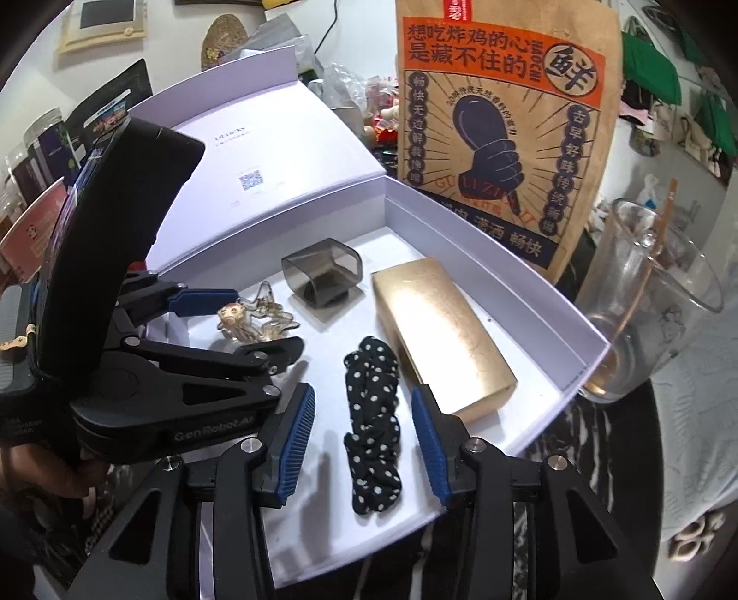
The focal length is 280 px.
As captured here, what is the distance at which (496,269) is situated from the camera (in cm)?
16.8

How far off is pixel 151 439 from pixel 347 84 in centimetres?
45.1

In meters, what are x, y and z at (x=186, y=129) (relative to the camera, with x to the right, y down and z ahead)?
(-0.211, -0.221, 0.235)

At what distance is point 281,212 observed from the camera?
211 mm

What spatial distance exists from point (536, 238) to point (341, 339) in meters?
0.16

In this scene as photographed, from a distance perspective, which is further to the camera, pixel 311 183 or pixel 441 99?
pixel 311 183

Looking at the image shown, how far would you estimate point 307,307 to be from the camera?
216 millimetres

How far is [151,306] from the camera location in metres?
0.13

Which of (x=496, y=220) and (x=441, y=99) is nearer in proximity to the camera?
(x=441, y=99)

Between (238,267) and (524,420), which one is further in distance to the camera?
(238,267)

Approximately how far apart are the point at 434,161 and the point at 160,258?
0.768ft

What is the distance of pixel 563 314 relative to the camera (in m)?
0.13

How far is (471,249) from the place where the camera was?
0.18 m

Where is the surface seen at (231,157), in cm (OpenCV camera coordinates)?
(-12.7, -15.1, 22.1)

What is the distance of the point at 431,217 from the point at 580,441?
193 mm

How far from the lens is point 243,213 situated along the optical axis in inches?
8.05

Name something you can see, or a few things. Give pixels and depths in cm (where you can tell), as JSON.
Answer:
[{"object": "smoky plastic case", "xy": [325, 273], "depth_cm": 18.9}, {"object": "open lilac box", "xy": [531, 273], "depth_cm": 14.3}, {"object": "gold box", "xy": [438, 328], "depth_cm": 14.5}, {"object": "brown printed paper bag", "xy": [503, 125], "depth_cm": 14.0}, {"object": "stirrer", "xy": [659, 231]}, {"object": "bear charm", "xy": [252, 321], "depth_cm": 18.0}]

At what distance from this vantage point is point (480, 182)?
180mm
